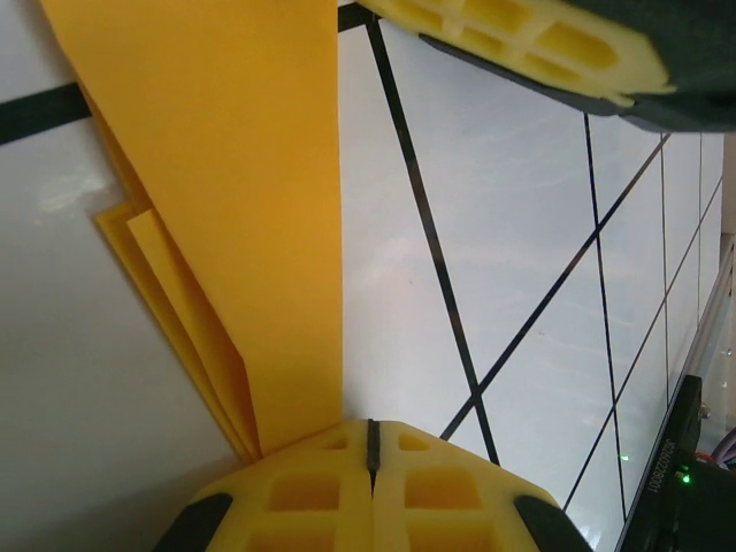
Looking at this photo, is the surface at 475,271 or the surface at 129,475 farther from where the picture was taken?
=> The surface at 475,271.
Checking: how far is the surface at 258,338 from my camera right now?
=> ~7.4 cm.
How long would a straight line from the surface at 129,475 to the surface at 58,278 be?
=> ~3.0 cm.
